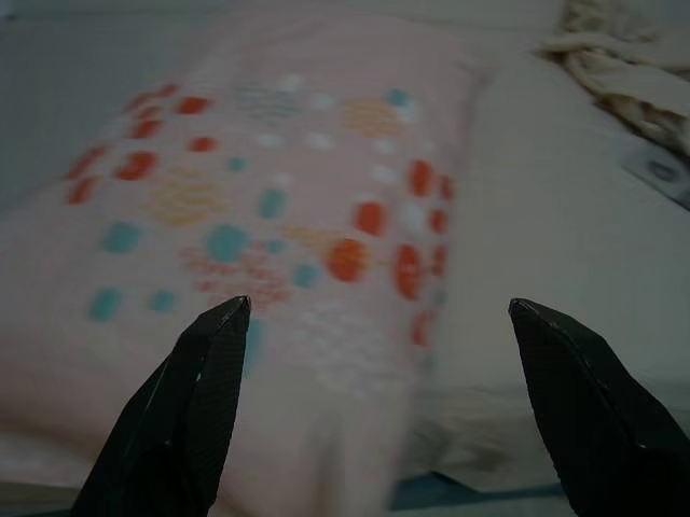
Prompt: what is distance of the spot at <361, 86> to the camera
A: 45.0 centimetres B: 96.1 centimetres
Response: A

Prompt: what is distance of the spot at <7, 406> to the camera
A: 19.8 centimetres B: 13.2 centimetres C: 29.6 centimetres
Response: C

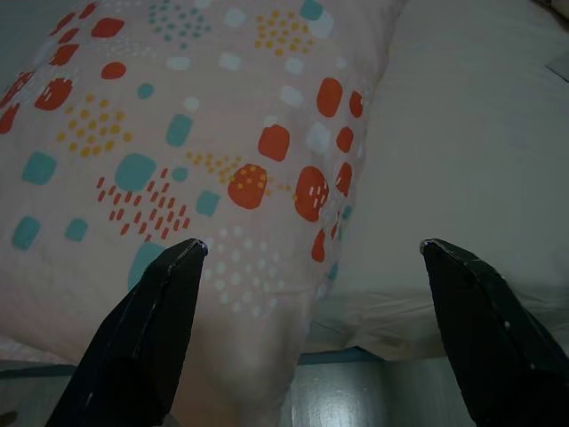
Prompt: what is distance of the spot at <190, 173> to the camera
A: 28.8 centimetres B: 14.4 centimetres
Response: A

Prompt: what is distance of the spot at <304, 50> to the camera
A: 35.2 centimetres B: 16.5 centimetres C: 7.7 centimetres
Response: A

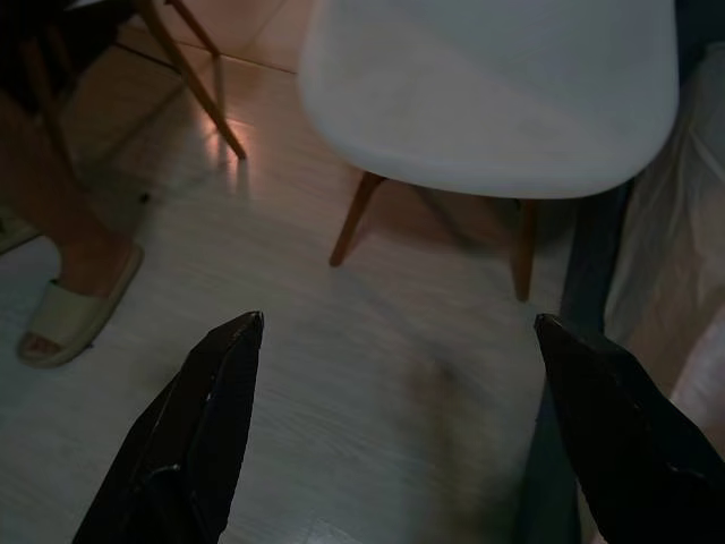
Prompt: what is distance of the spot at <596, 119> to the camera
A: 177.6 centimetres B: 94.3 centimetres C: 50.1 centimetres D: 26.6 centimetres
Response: C

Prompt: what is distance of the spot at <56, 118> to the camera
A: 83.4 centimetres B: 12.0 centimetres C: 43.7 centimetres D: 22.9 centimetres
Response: A

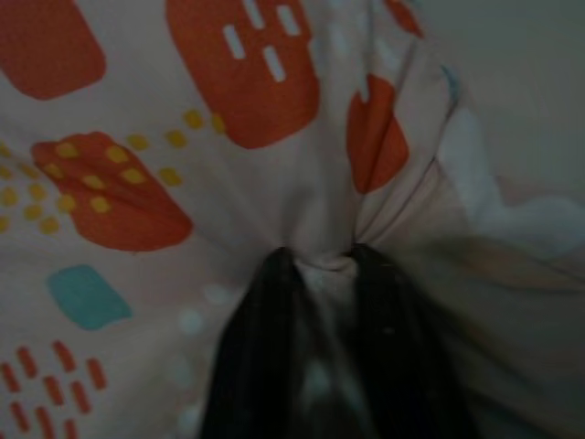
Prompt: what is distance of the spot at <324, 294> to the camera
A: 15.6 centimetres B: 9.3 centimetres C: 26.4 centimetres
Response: B

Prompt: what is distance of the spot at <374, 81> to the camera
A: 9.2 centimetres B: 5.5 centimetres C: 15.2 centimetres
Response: A

